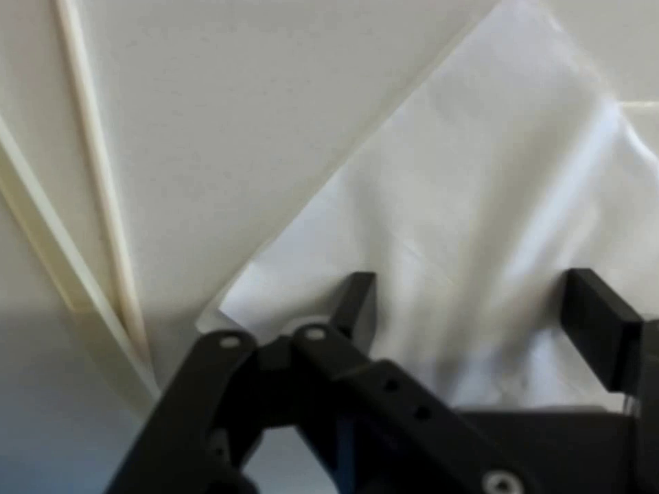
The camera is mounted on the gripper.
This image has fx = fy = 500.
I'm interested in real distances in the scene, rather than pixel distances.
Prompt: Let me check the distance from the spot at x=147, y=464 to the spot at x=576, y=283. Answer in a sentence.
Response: The distance separating the spot at x=147, y=464 and the spot at x=576, y=283 is roughly 12.5 cm.

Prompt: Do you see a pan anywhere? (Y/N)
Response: N.

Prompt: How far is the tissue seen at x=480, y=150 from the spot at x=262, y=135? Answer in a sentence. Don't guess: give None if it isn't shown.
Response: A straight line from the tissue seen at x=480, y=150 to the spot at x=262, y=135 would be 6.2 cm long.

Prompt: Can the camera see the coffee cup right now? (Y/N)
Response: N.

